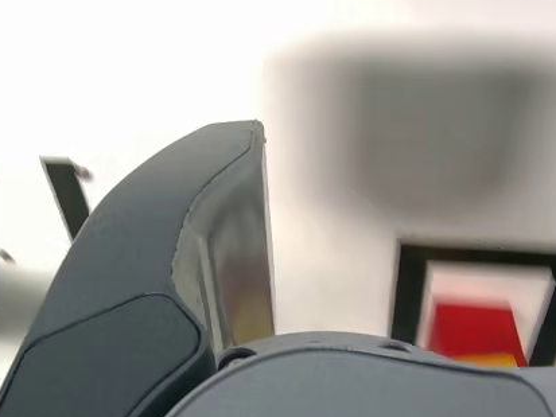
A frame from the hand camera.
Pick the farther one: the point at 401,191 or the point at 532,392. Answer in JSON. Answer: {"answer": "point at 401,191"}
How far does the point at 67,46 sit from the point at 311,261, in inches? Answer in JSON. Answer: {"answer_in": 6.6}
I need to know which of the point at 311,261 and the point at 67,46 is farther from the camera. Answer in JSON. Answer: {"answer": "point at 311,261"}
